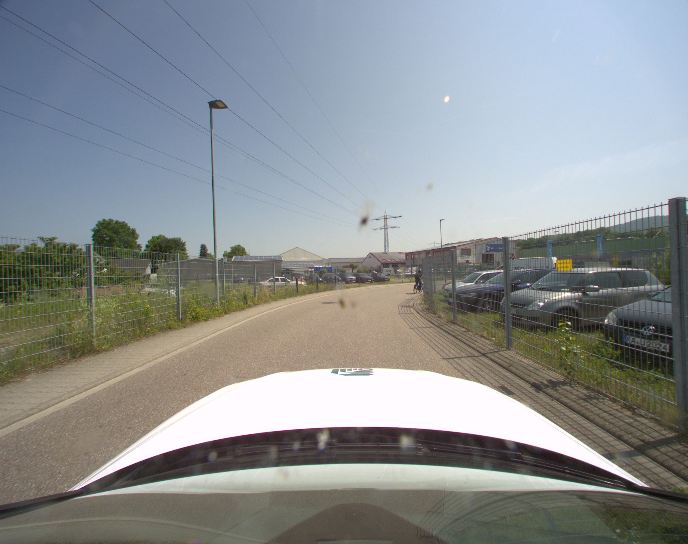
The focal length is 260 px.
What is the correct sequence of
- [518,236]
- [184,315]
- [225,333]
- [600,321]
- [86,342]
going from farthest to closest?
[184,315]
[225,333]
[86,342]
[518,236]
[600,321]

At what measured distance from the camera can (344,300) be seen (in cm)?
1397

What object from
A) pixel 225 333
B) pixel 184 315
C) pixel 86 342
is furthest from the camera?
pixel 184 315

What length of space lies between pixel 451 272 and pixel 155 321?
802cm

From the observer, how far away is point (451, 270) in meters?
7.34

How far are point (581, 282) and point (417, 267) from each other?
70.2m

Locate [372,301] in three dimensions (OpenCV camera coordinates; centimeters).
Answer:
(124, 160, 1347)

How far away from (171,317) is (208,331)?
1380 mm

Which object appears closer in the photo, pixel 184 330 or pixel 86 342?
pixel 86 342

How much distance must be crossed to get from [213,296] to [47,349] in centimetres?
566

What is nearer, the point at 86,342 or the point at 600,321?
the point at 600,321

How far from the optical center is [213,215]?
9336 millimetres

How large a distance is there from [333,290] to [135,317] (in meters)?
14.3

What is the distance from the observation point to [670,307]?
234cm

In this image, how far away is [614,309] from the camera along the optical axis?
115 inches

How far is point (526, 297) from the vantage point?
4287mm

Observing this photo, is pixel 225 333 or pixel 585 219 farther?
pixel 225 333

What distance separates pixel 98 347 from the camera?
5043mm

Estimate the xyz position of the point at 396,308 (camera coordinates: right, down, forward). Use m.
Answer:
(2.01, 1.59, 10.85)

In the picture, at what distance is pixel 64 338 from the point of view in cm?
533

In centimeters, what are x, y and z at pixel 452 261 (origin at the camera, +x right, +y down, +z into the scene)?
(291, -24, 724)

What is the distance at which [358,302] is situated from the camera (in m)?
12.9

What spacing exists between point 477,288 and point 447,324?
66.1 inches
